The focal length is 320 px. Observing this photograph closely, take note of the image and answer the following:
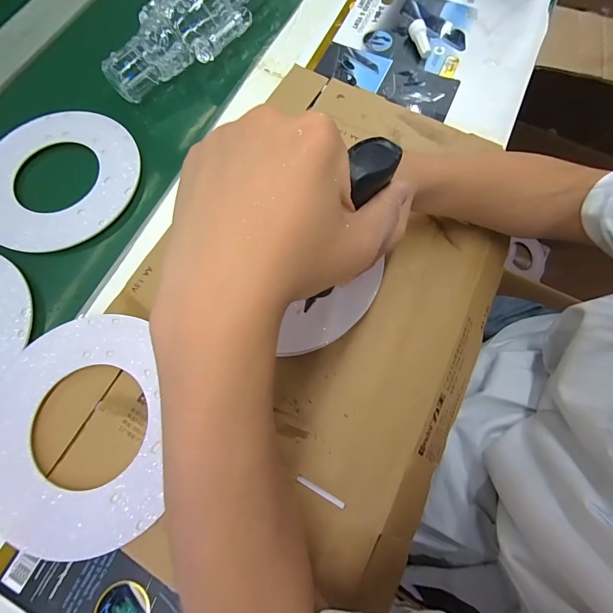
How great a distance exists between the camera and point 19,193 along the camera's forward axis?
0.356 m

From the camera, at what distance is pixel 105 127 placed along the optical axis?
1.259 feet

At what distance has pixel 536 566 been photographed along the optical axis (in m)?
0.233

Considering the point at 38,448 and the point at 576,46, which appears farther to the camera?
the point at 576,46

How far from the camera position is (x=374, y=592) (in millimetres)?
279

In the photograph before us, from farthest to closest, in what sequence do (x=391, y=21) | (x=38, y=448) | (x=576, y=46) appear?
(x=576, y=46) > (x=391, y=21) > (x=38, y=448)

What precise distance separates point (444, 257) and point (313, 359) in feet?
0.580

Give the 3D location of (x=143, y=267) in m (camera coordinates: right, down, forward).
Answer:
(-0.173, -0.043, 0.337)

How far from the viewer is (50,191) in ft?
1.183

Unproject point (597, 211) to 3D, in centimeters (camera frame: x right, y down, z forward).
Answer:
(28.0, -9.4, 31.7)

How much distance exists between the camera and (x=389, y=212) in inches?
6.52

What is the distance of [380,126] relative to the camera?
384 millimetres

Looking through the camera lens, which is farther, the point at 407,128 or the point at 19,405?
the point at 407,128

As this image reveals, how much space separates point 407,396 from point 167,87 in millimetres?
481

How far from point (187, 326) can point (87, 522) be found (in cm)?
24.9

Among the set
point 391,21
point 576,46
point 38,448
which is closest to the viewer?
point 38,448

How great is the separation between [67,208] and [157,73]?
0.687ft

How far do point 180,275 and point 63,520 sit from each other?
0.270m

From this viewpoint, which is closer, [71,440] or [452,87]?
[71,440]

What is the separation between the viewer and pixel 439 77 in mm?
410

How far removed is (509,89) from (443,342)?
0.346 m

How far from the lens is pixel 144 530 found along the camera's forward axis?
0.272 m

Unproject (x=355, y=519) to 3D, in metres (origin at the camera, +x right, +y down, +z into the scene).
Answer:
(0.040, 0.175, 0.286)
